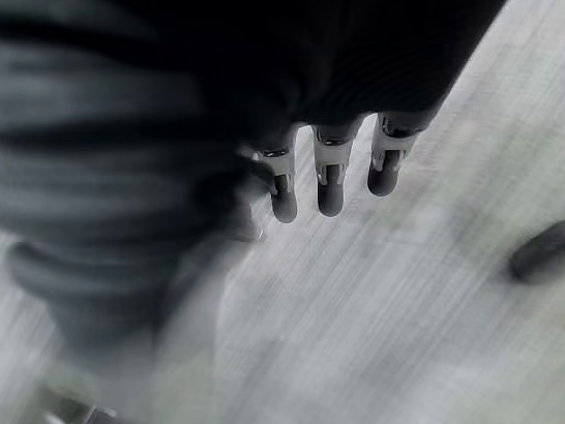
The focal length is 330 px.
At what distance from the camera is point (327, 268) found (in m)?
0.56

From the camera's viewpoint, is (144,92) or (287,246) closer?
(144,92)

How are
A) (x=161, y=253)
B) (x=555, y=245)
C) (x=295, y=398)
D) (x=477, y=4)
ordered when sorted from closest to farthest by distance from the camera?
(x=477, y=4) < (x=161, y=253) < (x=555, y=245) < (x=295, y=398)

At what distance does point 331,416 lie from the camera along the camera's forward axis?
0.51 meters

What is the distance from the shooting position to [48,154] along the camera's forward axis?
72 mm

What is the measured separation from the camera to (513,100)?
0.52 meters

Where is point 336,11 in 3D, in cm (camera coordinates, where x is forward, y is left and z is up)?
(6.2, -1.0, 3.5)

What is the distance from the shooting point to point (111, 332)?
11.1 cm

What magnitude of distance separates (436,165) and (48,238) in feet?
1.80

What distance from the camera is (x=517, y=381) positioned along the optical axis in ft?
1.50

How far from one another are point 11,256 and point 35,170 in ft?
0.23

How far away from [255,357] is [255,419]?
4.16 inches

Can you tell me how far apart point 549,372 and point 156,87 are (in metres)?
0.61

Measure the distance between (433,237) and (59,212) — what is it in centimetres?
52.9

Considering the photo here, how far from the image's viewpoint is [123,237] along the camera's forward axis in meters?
0.08

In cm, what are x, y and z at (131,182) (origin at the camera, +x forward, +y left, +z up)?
(7.7, 3.5, 0.7)

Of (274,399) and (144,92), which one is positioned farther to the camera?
(274,399)

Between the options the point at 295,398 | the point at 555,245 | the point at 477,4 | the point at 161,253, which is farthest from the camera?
the point at 295,398

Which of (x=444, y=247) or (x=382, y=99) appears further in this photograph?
(x=444, y=247)

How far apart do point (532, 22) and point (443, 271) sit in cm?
40.2

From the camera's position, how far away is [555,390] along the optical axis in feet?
1.46

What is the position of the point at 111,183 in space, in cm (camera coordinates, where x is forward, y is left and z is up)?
(7.6, 4.0, 0.6)

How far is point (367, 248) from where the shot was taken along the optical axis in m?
0.54
